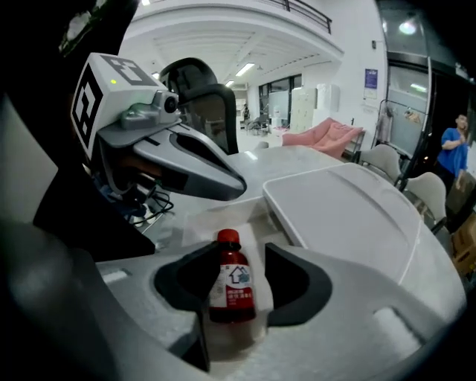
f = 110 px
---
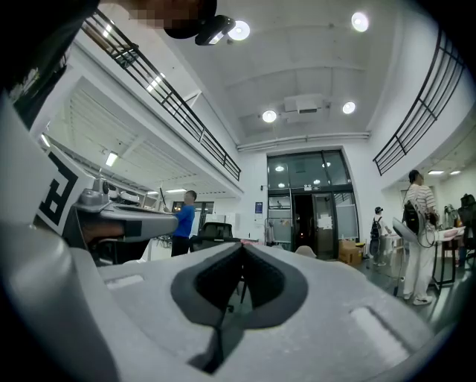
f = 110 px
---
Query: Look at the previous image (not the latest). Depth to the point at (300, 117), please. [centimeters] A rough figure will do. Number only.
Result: 278
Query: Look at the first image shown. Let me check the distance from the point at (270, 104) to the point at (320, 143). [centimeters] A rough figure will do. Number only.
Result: 455
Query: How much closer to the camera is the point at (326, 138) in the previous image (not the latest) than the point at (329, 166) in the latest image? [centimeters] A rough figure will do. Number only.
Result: 298
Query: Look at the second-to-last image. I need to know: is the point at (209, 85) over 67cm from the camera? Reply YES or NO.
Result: NO
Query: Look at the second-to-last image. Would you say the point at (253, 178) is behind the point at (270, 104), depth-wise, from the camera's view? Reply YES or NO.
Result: NO
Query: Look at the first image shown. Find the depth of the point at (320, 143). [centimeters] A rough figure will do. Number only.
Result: 115
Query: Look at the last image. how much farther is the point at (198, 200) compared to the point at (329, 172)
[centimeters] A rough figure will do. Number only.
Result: 146
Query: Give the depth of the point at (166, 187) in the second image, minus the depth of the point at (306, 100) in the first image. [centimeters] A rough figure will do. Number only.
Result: 165
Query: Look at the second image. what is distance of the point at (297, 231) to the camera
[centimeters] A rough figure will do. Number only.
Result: 379
